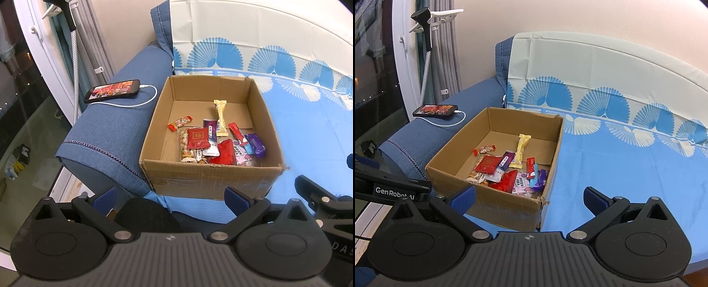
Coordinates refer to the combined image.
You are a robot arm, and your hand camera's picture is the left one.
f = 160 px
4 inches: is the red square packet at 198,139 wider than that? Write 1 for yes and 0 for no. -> 0
